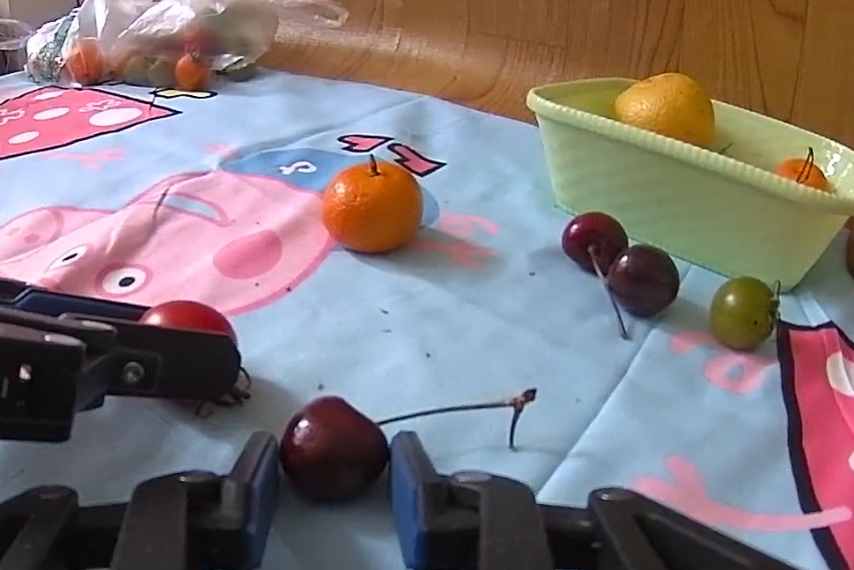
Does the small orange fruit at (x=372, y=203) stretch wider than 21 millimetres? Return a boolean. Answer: True
